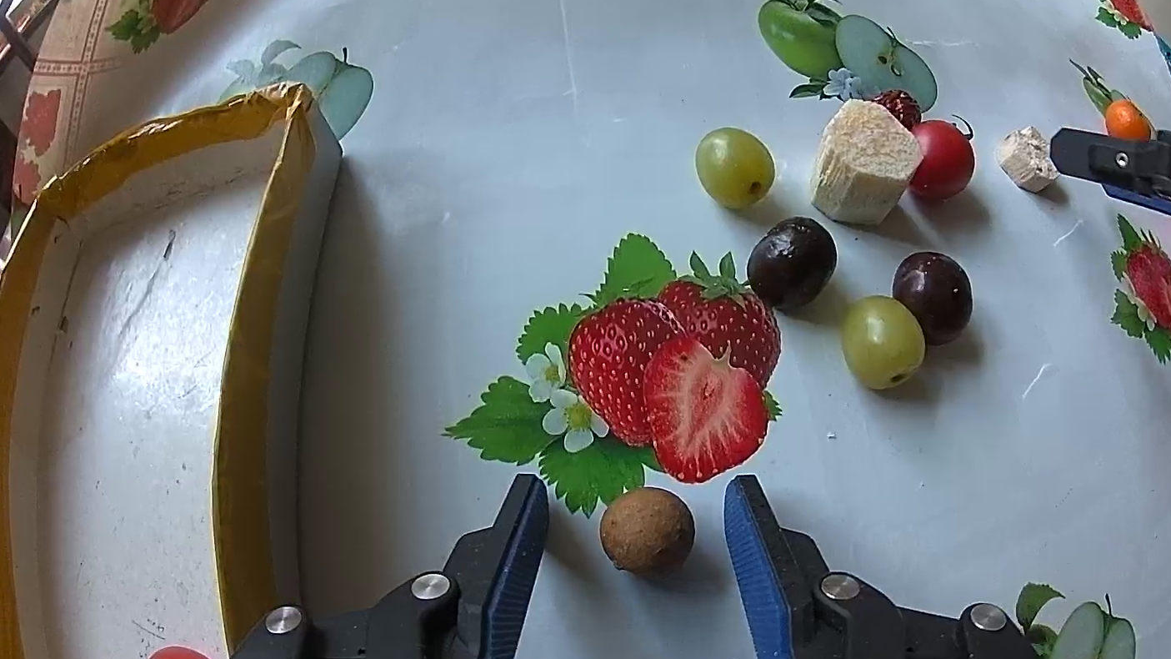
Depth-wise, of the red cherry tomato at (944,172) and the brown round fruit at (648,522), the nearer is the brown round fruit.
Measured across, the brown round fruit at (648,522) comes to 2.1 cm.
